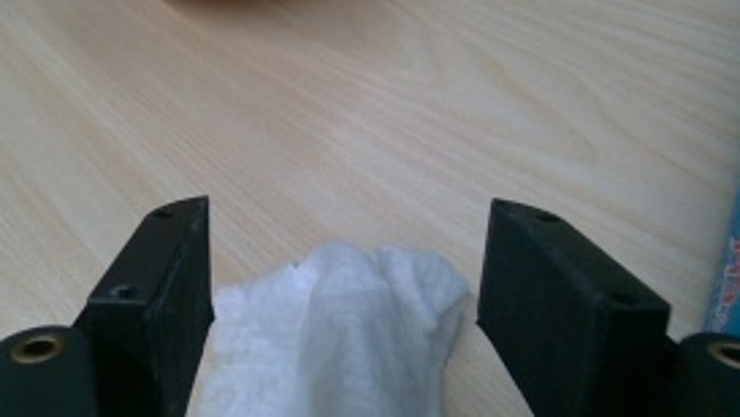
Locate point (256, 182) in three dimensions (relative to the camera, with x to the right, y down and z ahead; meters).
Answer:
(-0.038, -0.009, 0.192)

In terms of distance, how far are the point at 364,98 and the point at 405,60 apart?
0.024 m

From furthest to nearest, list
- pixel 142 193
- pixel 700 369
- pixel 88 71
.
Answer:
pixel 88 71 > pixel 142 193 > pixel 700 369

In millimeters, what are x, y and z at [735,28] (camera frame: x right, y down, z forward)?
(125, -63, 221)

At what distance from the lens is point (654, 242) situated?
0.173 meters

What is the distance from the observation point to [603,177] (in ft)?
0.613

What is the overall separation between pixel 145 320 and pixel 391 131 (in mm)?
145

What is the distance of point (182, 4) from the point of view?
253 millimetres

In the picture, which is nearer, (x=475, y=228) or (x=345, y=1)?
(x=475, y=228)

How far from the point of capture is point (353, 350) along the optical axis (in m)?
0.124

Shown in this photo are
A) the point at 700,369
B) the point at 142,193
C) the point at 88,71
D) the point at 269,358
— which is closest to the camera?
the point at 700,369

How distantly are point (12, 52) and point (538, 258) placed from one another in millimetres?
251

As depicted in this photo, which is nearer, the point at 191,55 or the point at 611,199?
the point at 611,199

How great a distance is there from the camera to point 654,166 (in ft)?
0.617

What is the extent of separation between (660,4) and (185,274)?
217 mm

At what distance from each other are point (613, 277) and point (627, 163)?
12.2 centimetres

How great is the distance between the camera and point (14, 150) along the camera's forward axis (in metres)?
0.207

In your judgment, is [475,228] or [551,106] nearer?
[475,228]

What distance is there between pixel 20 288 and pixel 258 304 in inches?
3.22

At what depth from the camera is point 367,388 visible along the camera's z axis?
0.392ft

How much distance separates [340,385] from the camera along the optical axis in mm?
120

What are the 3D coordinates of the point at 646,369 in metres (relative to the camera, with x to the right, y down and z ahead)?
(0.032, 0.019, 0.075)

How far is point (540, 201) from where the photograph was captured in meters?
0.183
